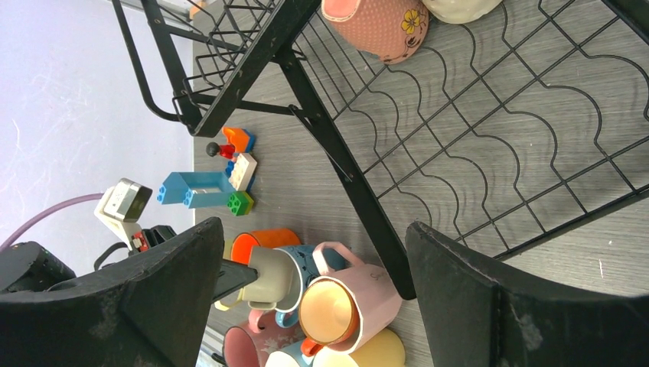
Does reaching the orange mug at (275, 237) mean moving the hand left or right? left
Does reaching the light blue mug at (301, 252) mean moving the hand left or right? left
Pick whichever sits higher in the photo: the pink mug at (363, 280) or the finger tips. the finger tips
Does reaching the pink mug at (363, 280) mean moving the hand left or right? right
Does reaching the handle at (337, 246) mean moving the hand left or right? right
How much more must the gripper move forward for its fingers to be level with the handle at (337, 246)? roughly 12 cm
